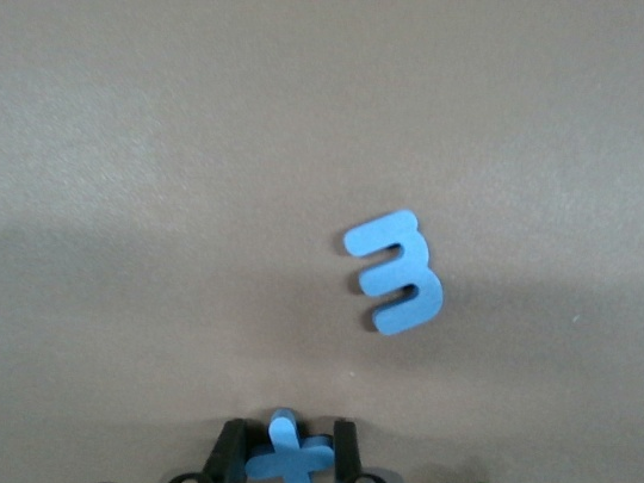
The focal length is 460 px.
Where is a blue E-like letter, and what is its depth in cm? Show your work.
Position in the image: (396, 272)
Edge pixels: (375, 218), (415, 325)
Apparent size = sqrt((415 - 375)^2 + (325 - 218)^2) = 114 px
True size: about 3.6 cm
Distance = focal length * true size / apparent size = 460 * 3.6 / 114 = 14.5 cm
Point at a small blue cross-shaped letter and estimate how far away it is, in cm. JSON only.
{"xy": [291, 453], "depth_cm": 15.1}
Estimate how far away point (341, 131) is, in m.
0.149
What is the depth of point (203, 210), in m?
0.150
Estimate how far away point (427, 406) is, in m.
0.160
